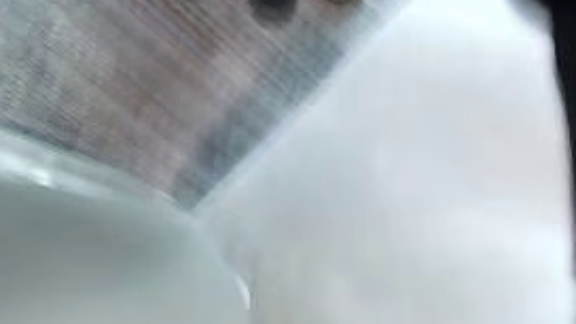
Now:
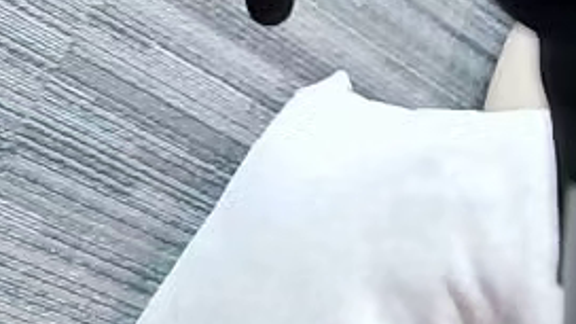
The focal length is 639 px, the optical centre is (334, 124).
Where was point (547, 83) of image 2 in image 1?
on the gripper
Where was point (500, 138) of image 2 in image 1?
out of view
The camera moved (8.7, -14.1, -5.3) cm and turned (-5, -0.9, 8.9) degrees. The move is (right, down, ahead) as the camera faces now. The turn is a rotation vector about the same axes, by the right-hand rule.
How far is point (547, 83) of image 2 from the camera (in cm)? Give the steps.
Match in image 1: it moves with the camera, so can't triangulate
Estimated depth ≈ 6.9 cm
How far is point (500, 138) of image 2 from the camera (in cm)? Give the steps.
Match in image 1: out of view, so can't triangulate
Estimated depth ≈ 37.9 cm
